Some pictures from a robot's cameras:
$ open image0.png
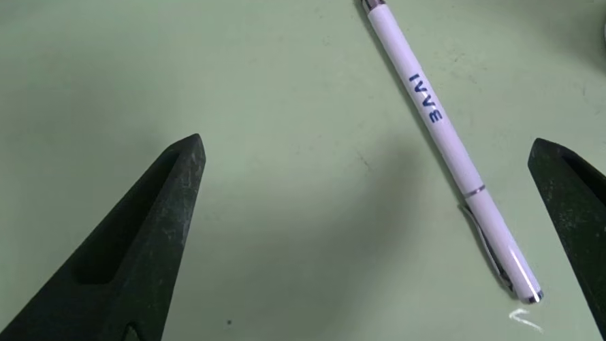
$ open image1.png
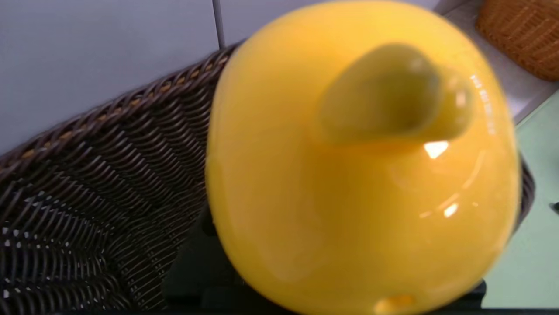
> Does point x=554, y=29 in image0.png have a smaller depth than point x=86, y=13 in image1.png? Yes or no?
no
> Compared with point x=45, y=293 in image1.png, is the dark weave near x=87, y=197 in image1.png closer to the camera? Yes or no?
no
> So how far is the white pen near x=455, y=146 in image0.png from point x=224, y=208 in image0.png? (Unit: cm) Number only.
9.1
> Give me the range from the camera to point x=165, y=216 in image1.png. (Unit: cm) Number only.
23.7
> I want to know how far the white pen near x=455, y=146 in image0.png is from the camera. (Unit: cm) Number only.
16.5
